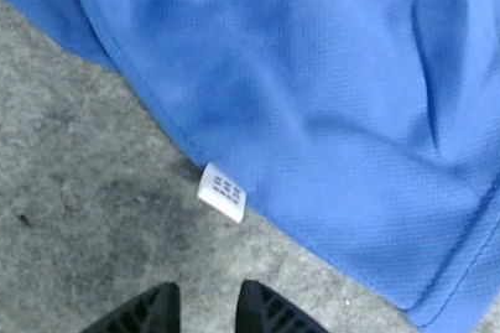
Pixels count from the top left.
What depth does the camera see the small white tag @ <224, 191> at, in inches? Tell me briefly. From the lens, the small white tag @ <224, 191> is about 6.6 inches away.
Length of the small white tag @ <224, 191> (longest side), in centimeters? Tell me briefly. Taking its longest dimension, the small white tag @ <224, 191> measures about 1.6 centimeters.
